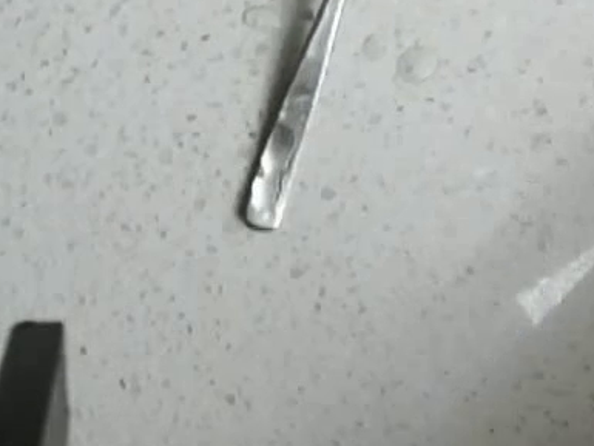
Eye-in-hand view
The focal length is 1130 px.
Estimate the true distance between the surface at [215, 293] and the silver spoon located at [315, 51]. 9.0 centimeters.
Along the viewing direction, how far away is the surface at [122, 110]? 34.9 centimeters.
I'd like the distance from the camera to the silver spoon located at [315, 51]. 34.9 centimeters.
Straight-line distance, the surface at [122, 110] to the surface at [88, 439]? 12.6 centimeters.
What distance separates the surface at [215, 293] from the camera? 38.3 centimeters.
